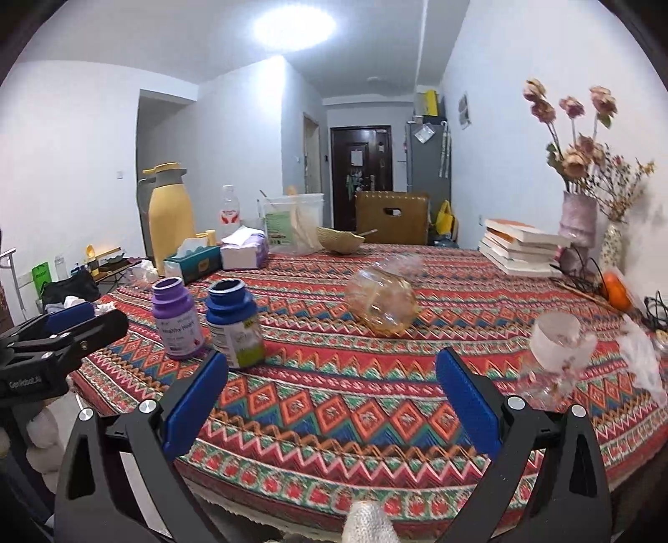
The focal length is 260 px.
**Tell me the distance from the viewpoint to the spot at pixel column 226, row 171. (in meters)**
2.86 m

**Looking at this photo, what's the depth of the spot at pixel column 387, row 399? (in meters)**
0.23 m

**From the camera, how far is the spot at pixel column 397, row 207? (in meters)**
1.29 m

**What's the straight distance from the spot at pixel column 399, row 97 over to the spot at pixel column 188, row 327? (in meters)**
4.98 m

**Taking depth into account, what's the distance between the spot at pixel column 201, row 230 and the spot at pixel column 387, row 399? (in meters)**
3.62 m

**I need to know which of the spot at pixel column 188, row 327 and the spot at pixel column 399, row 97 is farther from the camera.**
the spot at pixel column 399, row 97

